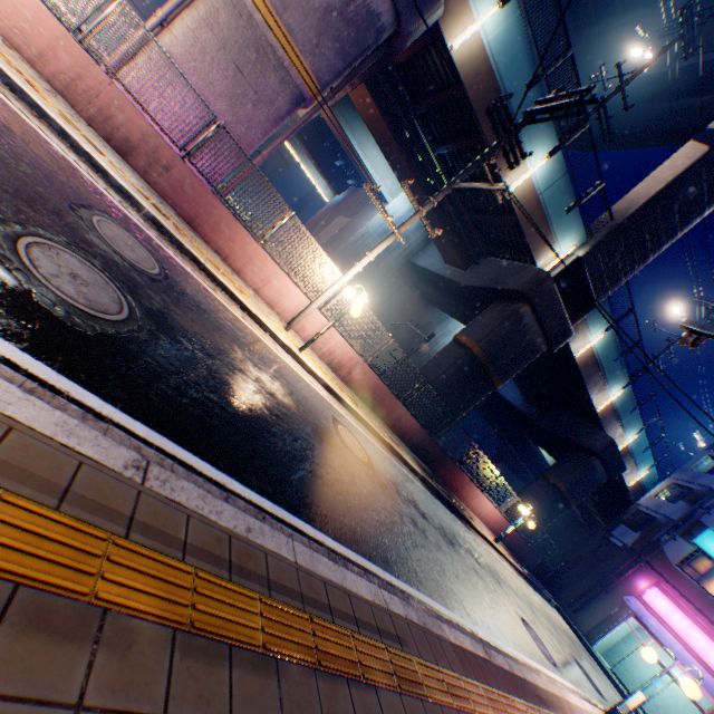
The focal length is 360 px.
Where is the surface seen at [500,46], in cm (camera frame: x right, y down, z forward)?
(459, -995, 1144)

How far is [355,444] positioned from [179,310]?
4904 mm

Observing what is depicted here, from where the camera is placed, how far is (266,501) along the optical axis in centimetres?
351

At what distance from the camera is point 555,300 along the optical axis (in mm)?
15688

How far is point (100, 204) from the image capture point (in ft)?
18.2

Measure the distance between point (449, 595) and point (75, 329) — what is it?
6729mm

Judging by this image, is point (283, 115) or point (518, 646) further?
point (283, 115)

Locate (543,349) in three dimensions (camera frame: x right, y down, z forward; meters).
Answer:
(8.88, -0.34, 16.97)

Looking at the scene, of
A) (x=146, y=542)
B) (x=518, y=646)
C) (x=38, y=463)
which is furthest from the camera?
(x=518, y=646)

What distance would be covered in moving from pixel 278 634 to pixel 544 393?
25.7m

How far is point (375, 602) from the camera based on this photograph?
3.43 meters

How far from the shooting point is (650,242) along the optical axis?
16.1 meters

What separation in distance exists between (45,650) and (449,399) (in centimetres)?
1617

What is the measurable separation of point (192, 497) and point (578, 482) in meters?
26.7

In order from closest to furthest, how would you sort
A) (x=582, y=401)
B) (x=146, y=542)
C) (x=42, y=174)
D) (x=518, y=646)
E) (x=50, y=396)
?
(x=146, y=542), (x=50, y=396), (x=42, y=174), (x=518, y=646), (x=582, y=401)

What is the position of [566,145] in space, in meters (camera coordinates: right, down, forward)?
(7.86, -7.94, 13.41)

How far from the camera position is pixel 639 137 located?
23.4 m

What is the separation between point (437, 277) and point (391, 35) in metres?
11.7

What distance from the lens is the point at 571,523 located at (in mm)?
48688

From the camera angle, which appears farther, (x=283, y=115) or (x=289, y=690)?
(x=283, y=115)

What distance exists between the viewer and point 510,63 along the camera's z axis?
11742 millimetres

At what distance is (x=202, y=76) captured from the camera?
29.7 ft

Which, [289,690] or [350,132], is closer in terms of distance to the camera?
[289,690]
